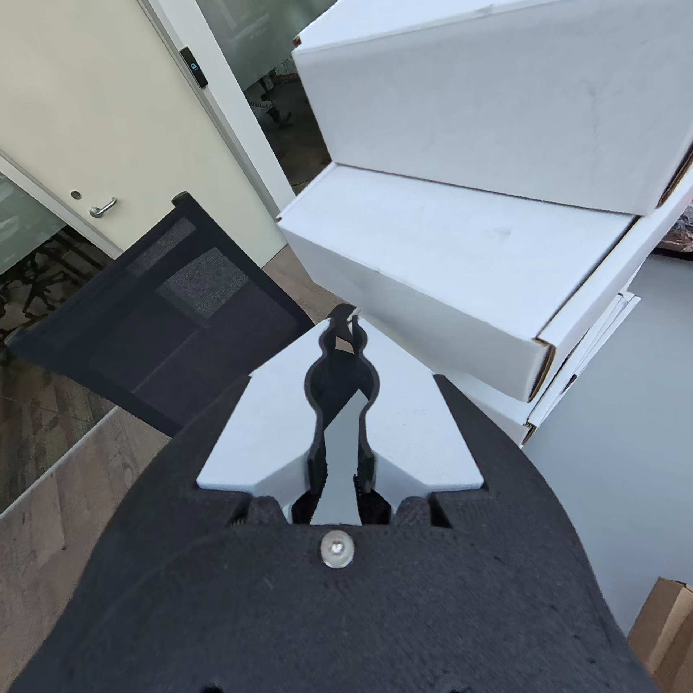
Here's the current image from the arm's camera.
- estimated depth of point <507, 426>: 0.179 m
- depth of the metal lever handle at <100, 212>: 1.499 m
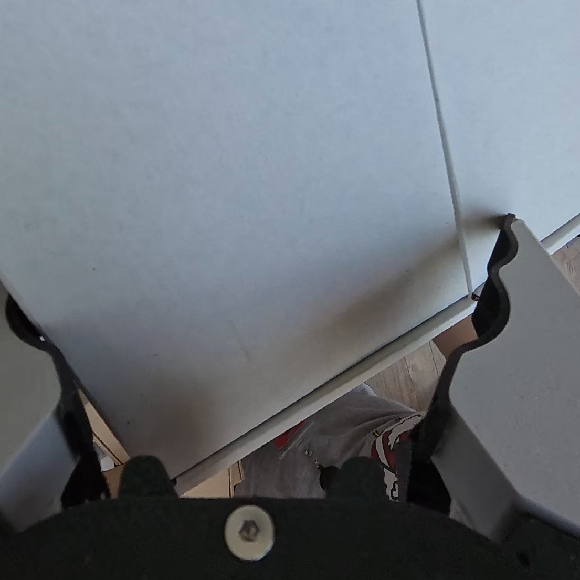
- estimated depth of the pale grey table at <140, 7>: 0.068 m
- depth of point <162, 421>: 0.103 m
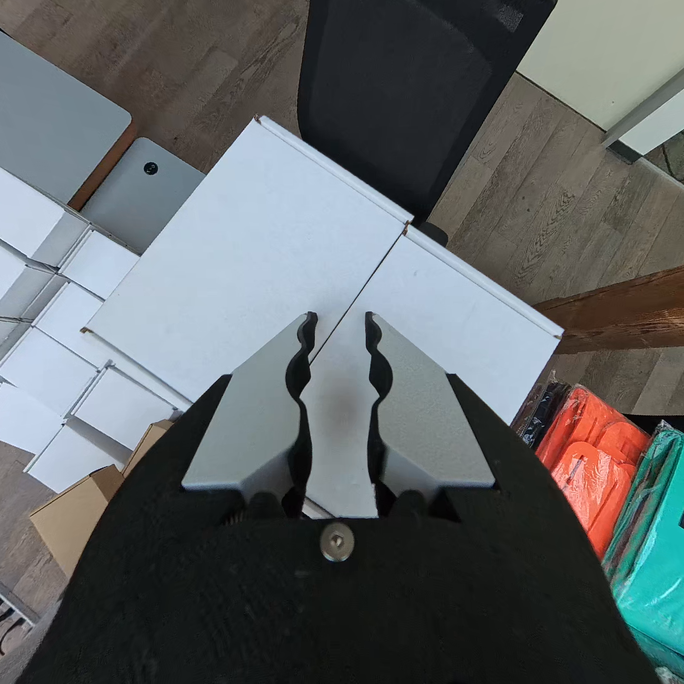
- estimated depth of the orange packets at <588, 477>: 0.561 m
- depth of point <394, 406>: 0.083 m
